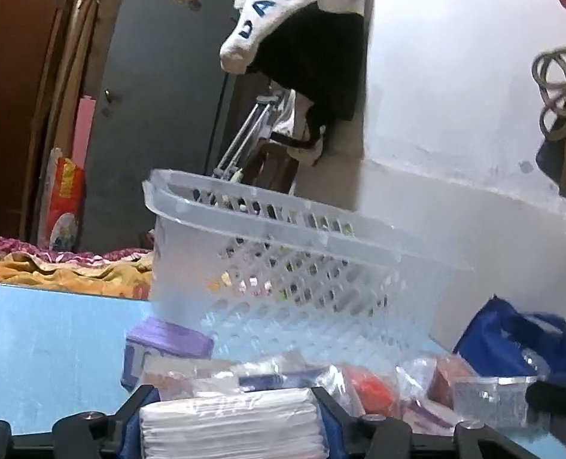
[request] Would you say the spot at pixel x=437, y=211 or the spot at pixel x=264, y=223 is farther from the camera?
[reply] That would be the spot at pixel x=437, y=211.
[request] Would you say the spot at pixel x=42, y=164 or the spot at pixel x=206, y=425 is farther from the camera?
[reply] That would be the spot at pixel x=42, y=164.
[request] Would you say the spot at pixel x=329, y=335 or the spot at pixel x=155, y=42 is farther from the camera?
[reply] That would be the spot at pixel x=155, y=42.
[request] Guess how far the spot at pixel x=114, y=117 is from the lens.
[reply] About 248.3 centimeters.
